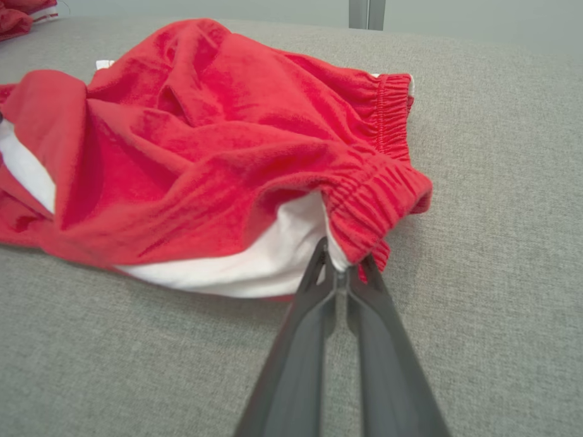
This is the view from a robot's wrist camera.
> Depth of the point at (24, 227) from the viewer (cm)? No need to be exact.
17
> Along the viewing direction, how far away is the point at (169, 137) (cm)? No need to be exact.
15
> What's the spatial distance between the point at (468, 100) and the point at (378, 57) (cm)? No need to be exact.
9
